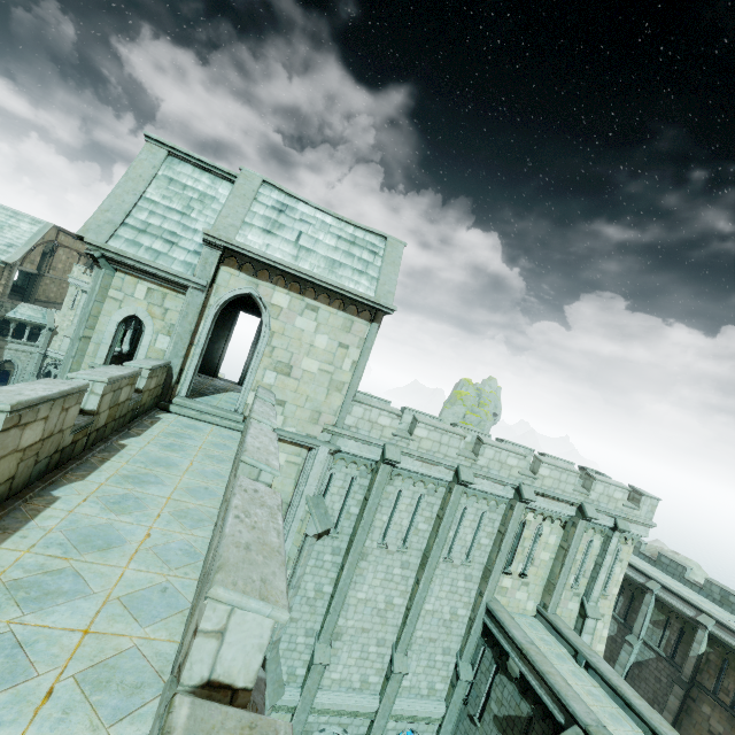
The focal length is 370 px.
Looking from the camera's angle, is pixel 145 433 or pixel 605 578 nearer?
pixel 145 433

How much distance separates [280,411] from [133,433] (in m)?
5.05

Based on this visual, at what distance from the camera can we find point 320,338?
13633 millimetres

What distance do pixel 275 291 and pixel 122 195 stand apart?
18.7ft

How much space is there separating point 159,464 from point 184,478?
737 mm

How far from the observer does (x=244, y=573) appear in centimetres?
298

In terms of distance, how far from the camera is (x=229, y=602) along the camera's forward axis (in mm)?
2709

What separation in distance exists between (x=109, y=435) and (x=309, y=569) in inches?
371

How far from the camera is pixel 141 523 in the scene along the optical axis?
5.82m

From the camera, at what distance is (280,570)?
10.8ft

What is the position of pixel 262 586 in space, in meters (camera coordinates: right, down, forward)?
(-0.85, 1.76, 2.96)

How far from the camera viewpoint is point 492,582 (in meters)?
16.1

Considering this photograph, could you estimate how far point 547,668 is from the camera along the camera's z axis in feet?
42.6

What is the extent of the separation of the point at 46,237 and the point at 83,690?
188 feet

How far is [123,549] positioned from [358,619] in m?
13.0

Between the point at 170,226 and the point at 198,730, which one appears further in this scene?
the point at 170,226

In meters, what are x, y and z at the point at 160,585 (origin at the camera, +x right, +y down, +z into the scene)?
(-2.66, 2.79, 4.71)

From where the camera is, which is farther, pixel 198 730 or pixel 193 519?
pixel 193 519

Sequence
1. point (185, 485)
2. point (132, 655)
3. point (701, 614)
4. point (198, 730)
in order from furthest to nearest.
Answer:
point (701, 614) → point (185, 485) → point (132, 655) → point (198, 730)

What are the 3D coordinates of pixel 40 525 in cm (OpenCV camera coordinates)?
(-445, 215, 501)

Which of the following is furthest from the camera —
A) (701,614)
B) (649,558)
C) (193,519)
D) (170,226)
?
(649,558)

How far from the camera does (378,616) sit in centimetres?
1526

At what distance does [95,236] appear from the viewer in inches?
440
